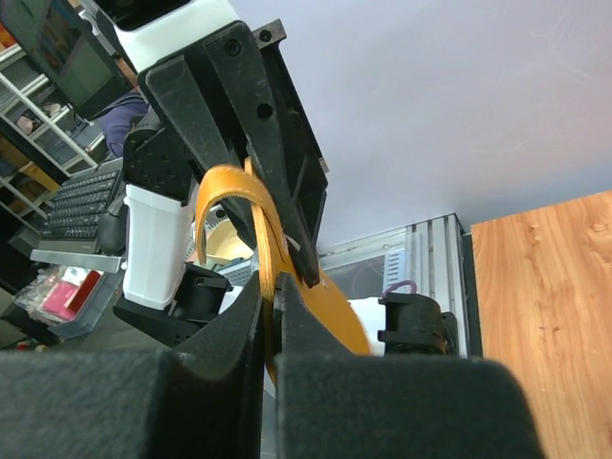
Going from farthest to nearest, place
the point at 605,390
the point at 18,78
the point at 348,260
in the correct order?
the point at 18,78 > the point at 348,260 > the point at 605,390

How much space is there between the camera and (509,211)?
708 millimetres

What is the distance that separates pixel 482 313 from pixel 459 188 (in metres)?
0.220

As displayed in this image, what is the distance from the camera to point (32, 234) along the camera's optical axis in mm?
4239

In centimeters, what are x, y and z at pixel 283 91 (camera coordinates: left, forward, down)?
(1.2, 21.3, -7.2)

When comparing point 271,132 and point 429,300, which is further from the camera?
point 429,300

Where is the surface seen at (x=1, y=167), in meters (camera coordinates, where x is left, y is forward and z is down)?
(3.097, 4.033, -0.627)

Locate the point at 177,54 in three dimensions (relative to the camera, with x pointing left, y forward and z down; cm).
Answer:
(6.0, 18.7, -8.1)

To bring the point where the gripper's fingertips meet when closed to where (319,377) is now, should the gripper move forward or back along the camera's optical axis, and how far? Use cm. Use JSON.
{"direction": "back", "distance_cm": 11.6}

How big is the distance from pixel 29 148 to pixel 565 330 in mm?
4662

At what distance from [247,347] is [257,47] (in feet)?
0.484

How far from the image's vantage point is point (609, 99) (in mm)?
551

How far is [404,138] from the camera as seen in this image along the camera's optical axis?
25.78 inches

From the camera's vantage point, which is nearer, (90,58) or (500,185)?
(90,58)

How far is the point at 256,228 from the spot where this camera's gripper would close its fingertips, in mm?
21

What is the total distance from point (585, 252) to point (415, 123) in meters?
0.293

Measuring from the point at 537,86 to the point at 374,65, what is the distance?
220 mm

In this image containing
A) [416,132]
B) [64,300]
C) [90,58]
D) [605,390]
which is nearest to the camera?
[605,390]

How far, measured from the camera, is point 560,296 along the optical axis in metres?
0.536

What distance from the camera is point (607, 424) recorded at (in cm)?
42.1

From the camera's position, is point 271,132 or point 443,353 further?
point 443,353

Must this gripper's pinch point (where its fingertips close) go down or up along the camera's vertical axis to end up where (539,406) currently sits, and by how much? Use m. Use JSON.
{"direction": "down", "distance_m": 0.178}

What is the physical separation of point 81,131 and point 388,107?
13.591 ft

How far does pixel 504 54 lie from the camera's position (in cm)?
54.0

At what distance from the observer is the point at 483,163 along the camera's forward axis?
65.6cm

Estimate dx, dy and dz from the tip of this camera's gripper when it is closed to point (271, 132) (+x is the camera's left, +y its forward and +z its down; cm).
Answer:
(0.5, 3.6, -6.2)

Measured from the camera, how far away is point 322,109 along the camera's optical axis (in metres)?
0.647
